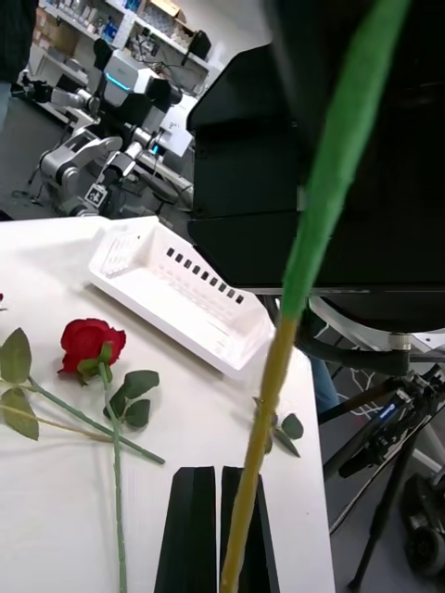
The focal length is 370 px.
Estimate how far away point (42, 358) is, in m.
0.455
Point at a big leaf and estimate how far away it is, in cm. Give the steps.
Location: (16, 355)
Opposite edges: (15, 331), (15, 383)
Size in the image = 383 - 331 = 52 px
Physical size ~ 5.4 cm
Distance = focal length * physical size / size in the image = 370 * 5.4 / 52 = 38.4 cm
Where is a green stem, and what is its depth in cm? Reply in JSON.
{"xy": [34, 385], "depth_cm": 40.6}
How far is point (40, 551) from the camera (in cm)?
28.3
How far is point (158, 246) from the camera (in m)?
0.870
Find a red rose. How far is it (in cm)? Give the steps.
Location: (79, 340)
Opposite edges: (61, 345), (123, 345)
Size in the image = 123 - 61 = 62 px
Physical size ~ 7.9 cm
Distance = focal length * physical size / size in the image = 370 * 7.9 / 62 = 47.1 cm
